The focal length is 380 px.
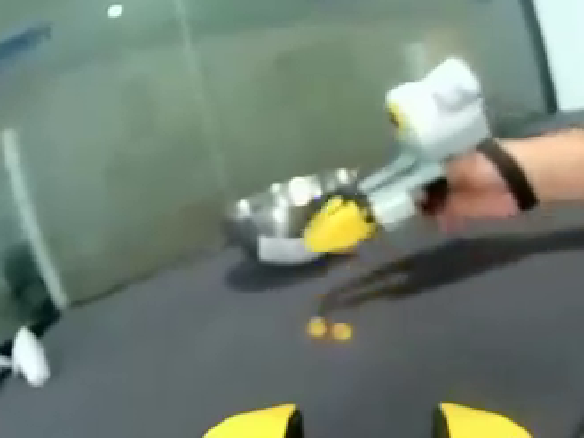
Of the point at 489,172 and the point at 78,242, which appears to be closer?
the point at 489,172

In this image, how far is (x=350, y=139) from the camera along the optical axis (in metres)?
0.90

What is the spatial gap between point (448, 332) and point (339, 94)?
0.74 meters

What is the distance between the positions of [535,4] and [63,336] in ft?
6.11

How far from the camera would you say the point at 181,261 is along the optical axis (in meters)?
0.73

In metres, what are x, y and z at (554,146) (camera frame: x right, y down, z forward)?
(0.225, -0.067, 0.266)

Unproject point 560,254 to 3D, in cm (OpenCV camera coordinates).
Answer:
(24.5, 3.2, 28.3)

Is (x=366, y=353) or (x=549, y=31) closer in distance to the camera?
(x=366, y=353)

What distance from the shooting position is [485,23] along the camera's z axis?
3.493ft

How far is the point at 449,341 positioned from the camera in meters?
0.24

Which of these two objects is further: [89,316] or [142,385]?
[89,316]

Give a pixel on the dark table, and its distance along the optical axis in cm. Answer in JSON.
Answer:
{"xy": [499, 312], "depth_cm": 24.4}

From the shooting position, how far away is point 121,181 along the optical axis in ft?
2.30

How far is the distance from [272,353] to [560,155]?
11.88 inches

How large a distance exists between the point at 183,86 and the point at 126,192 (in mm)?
241

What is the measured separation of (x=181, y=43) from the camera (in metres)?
0.71

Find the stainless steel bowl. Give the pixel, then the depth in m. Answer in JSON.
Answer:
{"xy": [272, 217], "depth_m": 0.420}

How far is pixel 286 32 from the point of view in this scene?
80.4cm

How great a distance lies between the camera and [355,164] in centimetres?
91.4
